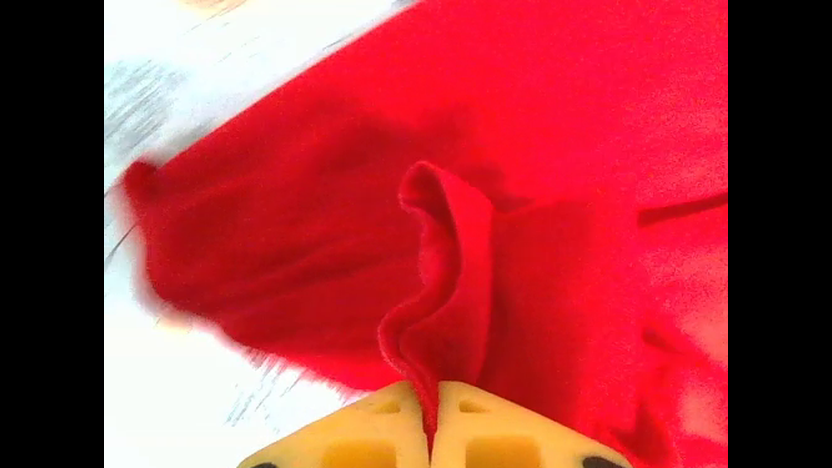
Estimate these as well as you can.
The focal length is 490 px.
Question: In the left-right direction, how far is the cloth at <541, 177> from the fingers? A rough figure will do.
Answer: Right: 36 mm.

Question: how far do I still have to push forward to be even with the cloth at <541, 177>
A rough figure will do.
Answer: Around 76 mm.

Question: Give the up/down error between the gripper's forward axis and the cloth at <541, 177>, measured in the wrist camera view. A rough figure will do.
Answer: Up: 19 mm.

